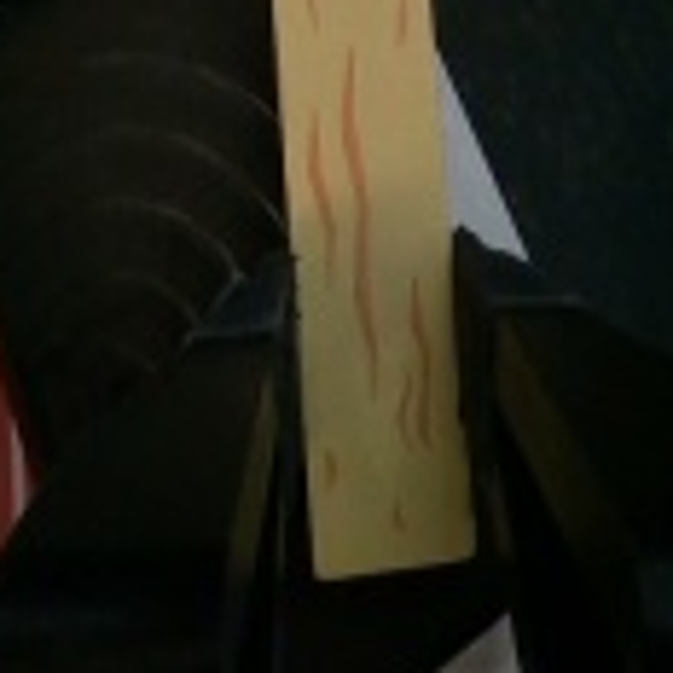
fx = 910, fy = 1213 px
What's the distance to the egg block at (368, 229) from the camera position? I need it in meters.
Around 0.137 meters.
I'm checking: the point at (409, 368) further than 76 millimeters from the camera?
yes
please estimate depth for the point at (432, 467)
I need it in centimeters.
13.6 centimeters, roughly.
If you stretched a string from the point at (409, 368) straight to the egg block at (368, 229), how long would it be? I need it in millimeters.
Around 17 millimeters, point to point.
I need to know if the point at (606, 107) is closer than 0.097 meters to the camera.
no
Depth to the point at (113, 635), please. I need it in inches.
Depth: 2.9 inches.
